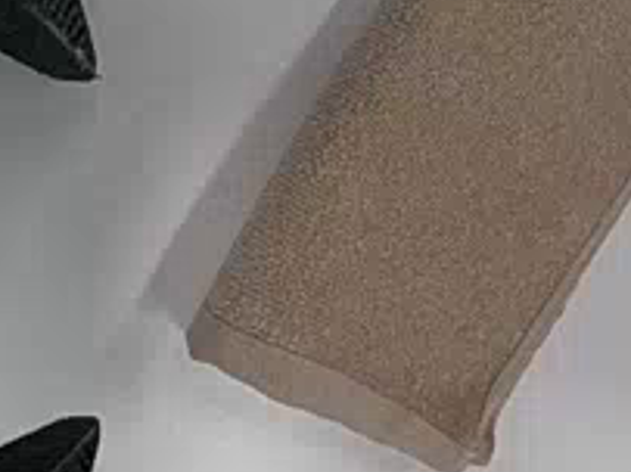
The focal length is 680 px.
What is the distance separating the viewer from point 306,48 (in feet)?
0.716

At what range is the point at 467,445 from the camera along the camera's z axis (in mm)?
291

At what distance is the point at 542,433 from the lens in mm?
344

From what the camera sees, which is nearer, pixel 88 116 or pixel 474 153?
pixel 88 116

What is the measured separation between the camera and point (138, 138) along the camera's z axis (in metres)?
0.204

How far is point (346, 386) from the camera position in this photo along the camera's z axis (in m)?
0.250

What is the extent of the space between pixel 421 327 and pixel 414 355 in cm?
1.2

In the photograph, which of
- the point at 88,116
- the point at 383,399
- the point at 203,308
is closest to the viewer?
the point at 88,116

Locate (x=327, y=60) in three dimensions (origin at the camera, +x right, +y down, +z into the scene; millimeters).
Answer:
(5, -58, 222)

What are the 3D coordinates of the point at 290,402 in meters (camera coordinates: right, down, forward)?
(-0.008, 0.058, 0.238)

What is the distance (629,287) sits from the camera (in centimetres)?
34.1

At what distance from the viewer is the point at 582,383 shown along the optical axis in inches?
13.68

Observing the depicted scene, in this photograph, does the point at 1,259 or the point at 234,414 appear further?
the point at 234,414

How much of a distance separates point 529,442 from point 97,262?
0.242 meters

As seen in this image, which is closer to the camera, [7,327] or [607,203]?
[7,327]

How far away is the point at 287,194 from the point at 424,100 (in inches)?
2.24

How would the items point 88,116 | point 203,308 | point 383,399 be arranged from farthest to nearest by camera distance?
point 383,399
point 203,308
point 88,116

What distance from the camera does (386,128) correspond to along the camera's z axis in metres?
0.226

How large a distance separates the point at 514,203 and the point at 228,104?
0.122m

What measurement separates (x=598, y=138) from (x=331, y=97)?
126mm

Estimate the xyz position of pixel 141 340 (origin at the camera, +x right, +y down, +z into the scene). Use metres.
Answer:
(-0.056, 0.034, 0.223)

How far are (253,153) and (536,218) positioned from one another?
0.125 m

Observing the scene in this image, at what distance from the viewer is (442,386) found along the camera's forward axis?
281 mm
